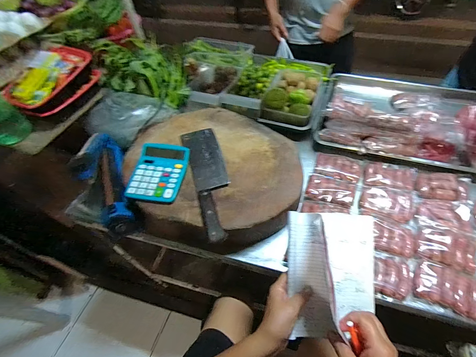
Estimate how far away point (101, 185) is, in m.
0.58
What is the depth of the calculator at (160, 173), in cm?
61.4
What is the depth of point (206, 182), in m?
0.60
